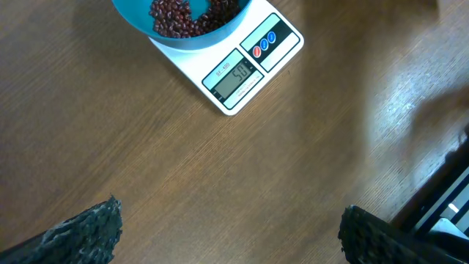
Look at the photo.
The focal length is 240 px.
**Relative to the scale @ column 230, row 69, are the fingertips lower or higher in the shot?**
lower

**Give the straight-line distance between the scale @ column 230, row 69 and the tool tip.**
256 millimetres

